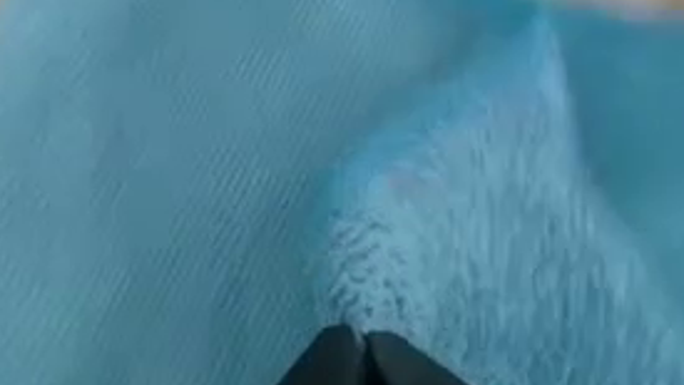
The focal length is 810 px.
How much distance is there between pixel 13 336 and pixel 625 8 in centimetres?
15.5

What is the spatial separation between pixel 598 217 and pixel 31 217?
106 mm

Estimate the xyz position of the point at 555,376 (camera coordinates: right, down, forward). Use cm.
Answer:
(3.7, 3.2, 14.1)

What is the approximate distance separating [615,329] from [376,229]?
4.7 cm

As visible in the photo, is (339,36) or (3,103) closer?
(3,103)

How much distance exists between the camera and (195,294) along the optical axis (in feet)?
0.442

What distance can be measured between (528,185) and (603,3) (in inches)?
2.56

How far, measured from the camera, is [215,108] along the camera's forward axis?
5.97 inches

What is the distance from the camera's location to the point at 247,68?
15.8 cm

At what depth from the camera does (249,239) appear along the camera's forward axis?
142 millimetres

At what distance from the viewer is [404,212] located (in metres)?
0.145

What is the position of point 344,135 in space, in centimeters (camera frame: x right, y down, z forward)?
(0.0, -1.1, 15.8)

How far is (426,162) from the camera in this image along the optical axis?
5.99 inches

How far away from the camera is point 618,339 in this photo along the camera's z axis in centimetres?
14.6

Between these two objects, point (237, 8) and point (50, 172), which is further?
point (237, 8)

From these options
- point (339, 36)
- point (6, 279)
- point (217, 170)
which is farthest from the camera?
point (339, 36)

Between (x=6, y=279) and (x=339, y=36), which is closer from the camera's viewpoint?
(x=6, y=279)

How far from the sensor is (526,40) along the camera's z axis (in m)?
0.181

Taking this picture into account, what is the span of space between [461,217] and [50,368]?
76mm

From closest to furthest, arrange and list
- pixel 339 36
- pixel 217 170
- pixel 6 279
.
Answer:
pixel 6 279
pixel 217 170
pixel 339 36

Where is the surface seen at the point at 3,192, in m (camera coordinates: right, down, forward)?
(-0.057, 0.000, 0.132)

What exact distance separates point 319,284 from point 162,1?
6.5cm

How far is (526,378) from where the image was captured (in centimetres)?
13.9
